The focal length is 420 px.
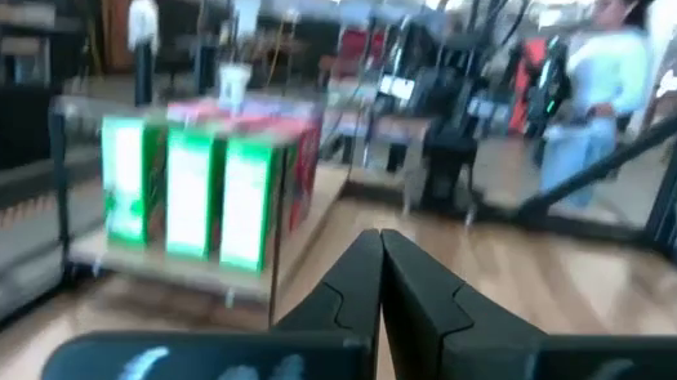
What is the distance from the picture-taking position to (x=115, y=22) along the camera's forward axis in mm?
4498

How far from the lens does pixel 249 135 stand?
0.38 metres

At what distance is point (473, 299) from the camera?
6.8 centimetres

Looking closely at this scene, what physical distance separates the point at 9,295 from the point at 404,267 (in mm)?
410

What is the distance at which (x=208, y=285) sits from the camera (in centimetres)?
36.6

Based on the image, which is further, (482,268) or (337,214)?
(337,214)

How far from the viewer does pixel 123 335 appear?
35mm

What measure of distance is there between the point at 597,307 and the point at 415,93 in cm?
34.3

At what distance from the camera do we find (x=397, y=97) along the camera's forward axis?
0.58 metres

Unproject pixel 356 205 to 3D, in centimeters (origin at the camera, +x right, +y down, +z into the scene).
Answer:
(3.2, 2.6, 72.5)

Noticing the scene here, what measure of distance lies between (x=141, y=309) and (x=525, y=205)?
598mm

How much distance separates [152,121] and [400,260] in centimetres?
36.2

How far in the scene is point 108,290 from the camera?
1.352ft

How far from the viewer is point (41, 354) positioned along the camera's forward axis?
32.7cm

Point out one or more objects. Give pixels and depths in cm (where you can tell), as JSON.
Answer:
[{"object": "green boxes", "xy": [195, 187], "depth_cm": 37.9}, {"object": "table", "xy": [369, 124]}]

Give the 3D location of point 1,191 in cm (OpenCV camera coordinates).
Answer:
(-208.4, 0.7, 260.1)

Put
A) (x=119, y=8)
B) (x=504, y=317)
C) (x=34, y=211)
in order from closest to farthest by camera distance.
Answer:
1. (x=504, y=317)
2. (x=34, y=211)
3. (x=119, y=8)
